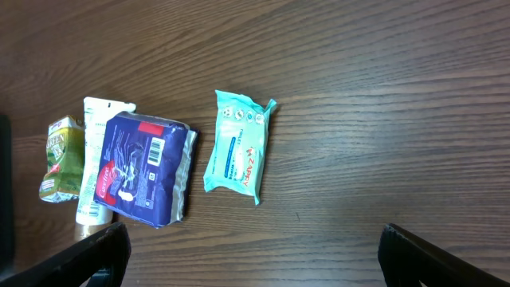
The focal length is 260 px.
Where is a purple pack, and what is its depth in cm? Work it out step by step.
Position in the image: (147, 152)
Edge pixels: (135, 219), (154, 117)
Apparent size = √((154 - 135)² + (219 - 117)²) = 104 px
Physical size ≈ 13.0 cm
Depth = focal length × physical size / apparent size = 260 × 13.0 / 104 = 32.5 cm
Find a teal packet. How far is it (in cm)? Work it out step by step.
Position in the image: (236, 162)
Edge pixels: (231, 188), (246, 97)
Apparent size = √((246 - 231)² + (188 - 97)²) = 92 px
Physical size ≈ 11.1 cm
Depth = focal length × physical size / apparent size = 260 × 11.1 / 92 = 31.4 cm
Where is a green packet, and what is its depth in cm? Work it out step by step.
Position in the image: (59, 190)
Edge pixels: (58, 202), (71, 115)
Apparent size = √((71 - 58)² + (202 - 115)²) = 88 px
Physical size ≈ 13.6 cm
Depth = focal length × physical size / apparent size = 260 × 13.6 / 88 = 40.2 cm
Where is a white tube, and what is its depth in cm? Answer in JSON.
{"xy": [94, 215], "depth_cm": 37.0}
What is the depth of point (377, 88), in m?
0.277
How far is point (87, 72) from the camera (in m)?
0.452
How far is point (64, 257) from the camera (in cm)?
6.7
